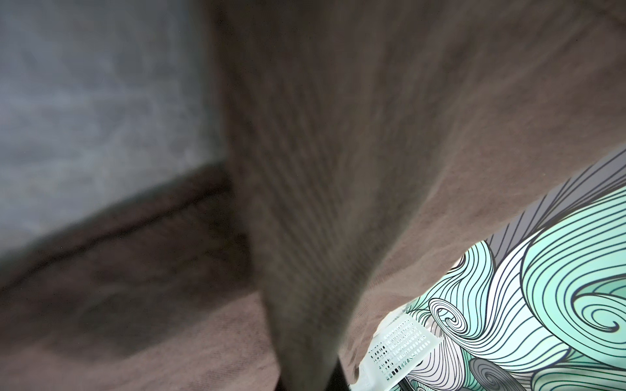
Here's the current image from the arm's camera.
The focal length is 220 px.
Could you estimate how far the spot at pixel (537, 305) is from the camera?
40.1 cm.
The white perforated basket — depth?
61.6 cm.
What depth would a depth sensor at the camera report for the spot at pixel (533, 227)?
36.6 cm.
